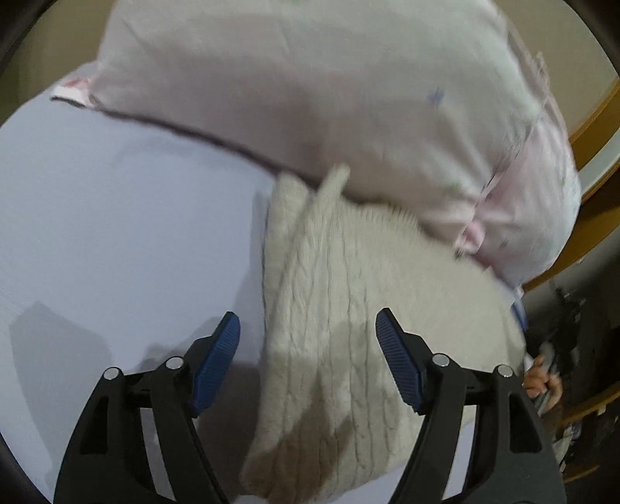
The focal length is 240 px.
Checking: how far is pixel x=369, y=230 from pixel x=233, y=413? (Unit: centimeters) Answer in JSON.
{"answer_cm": 18.0}
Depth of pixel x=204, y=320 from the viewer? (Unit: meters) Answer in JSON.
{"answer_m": 0.107}
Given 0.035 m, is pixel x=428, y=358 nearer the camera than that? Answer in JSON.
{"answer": false}
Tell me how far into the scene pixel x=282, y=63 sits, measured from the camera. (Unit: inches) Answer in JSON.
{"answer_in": 5.1}
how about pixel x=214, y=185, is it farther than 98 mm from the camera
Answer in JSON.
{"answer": true}
